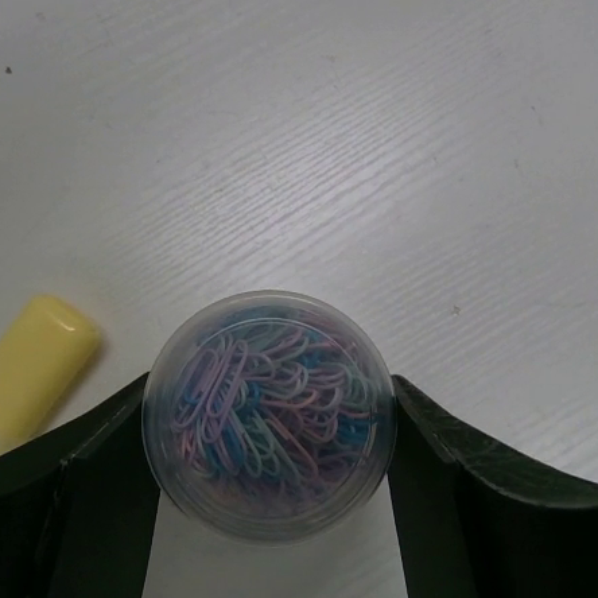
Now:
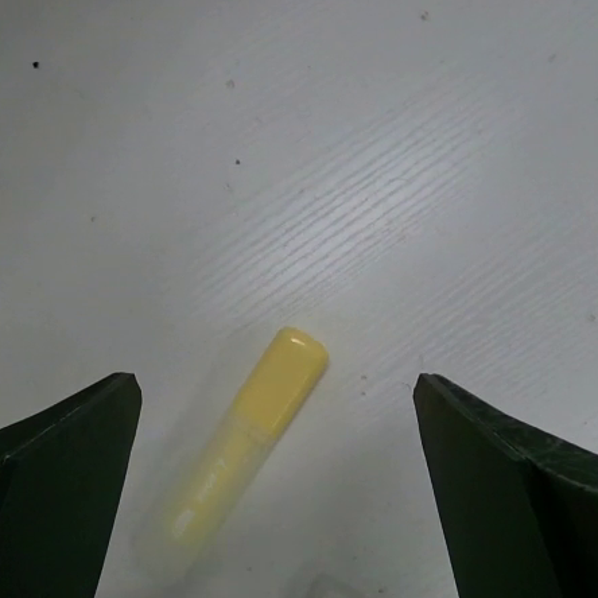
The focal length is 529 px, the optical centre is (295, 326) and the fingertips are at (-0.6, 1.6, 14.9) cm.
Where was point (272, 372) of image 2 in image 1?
[11, 354]
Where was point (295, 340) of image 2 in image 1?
[50, 314]
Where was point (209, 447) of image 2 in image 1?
out of view
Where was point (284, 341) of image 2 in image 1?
[34, 316]
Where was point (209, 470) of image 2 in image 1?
out of view
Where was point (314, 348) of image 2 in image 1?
[76, 323]
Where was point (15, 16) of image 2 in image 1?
out of view
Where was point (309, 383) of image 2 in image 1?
[64, 372]
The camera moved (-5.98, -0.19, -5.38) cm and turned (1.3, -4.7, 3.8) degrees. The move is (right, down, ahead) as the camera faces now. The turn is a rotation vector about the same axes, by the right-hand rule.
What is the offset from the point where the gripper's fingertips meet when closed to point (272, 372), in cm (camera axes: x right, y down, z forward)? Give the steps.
Match in image 1: (11, 354)
Lens distortion: small
Without the rotation = (11, 354) rotated by (-1.3, 4.7, -3.8) degrees = (67, 381)
Shift in x = 67 - 272 = -205 px
Pixels from centre = 67 - 295 = -228 px
Depth = (focal length × move right - pixels from centre × move ahead) / shift = (529 × (-5.98) - (-228) × (-5.38)) / (-205) = (-3163.42 - 1226.64) / (-205) = -4390.06 / (-205) = 21.4 cm
Right of the camera = (x - centre x) × depth / focal length = (272 - 295) × 21.4 / 529 = -0.9 cm
Down from the camera = (y - centre y) × depth / focal length = (372 - 326) × 21.4 / 529 = 1.9 cm
From the fingertips = (right, down, depth) - fingertips = (-0.9, 1.9, 21.4) - (-0.6, 1.6, 14.9) = (-0.3, 0.3, 6.5) cm
Is that point where the fingertips would close? no
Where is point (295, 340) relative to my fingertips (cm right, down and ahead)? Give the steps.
Match in image 1: (50, 314)
Lens distortion: small
Without the rotation = (50, 314) rotated by (-1.3, 4.7, -3.8) degrees = (101, 341)
Shift in x = 101 - 295 = -194 px
Pixels from centre = 101 - 295 = -194 px
Depth = (focal length × move right - pixels from centre × move ahead) / shift = (529 × (-5.98) - (-194) × (-5.38)) / (-194) = (-3163.42 - 1043.72) / (-194) = -4207.14 / (-194) = 21.7 cm
Right of the camera = (x - centre x) × depth / focal length = (295 - 295) × 21.7 / 529 = 0.0 cm
Down from the camera = (y - centre y) × depth / focal length = (340 - 326) × 21.7 / 529 = 0.6 cm
From the fingertips = (right, down, depth) - fingertips = (0.0, 0.6, 21.7) - (-0.6, 1.6, 14.9) = (0.6, -1.0, 6.8) cm
Is that point where the fingertips would close? no
